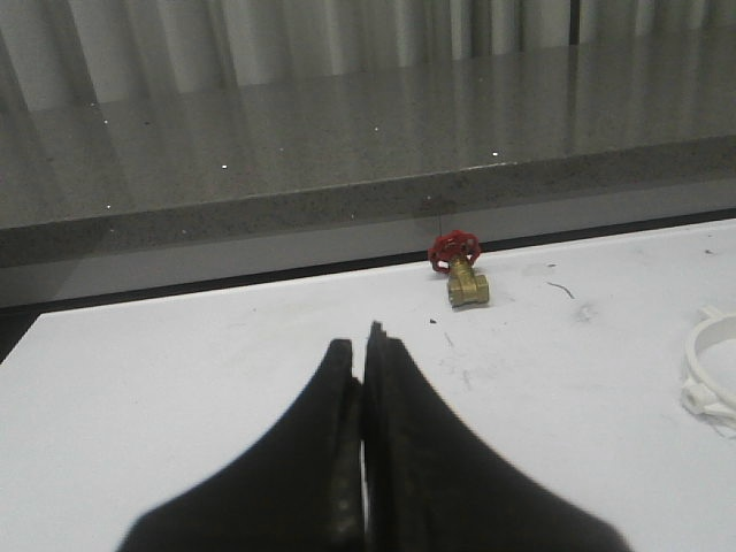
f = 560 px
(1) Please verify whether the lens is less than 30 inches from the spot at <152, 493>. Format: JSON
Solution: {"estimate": true}
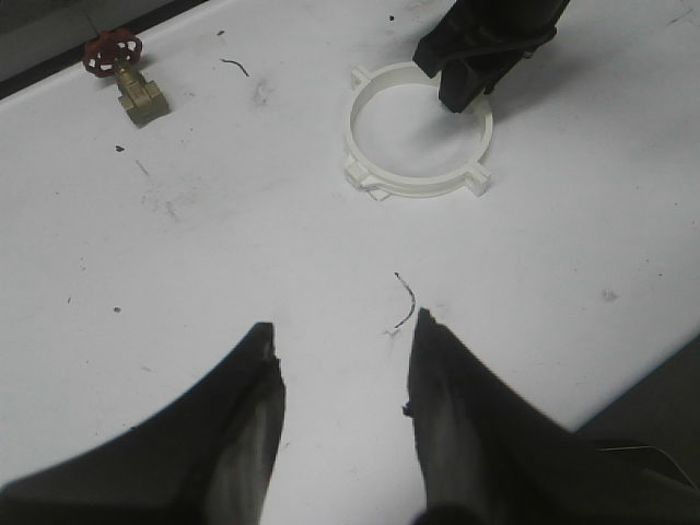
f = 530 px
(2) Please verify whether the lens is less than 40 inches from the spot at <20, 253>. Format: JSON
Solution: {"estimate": true}
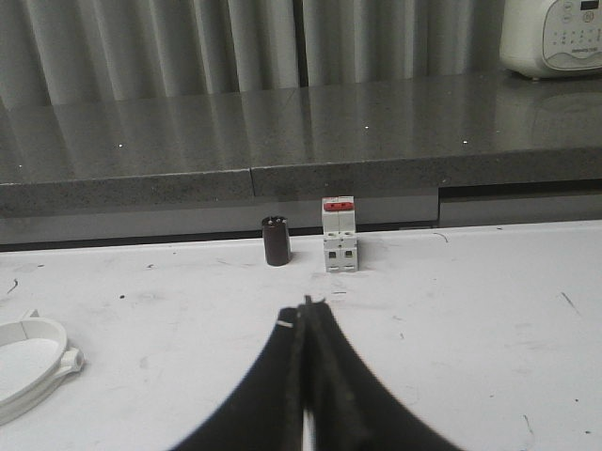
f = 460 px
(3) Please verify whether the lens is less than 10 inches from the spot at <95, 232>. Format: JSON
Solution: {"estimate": false}
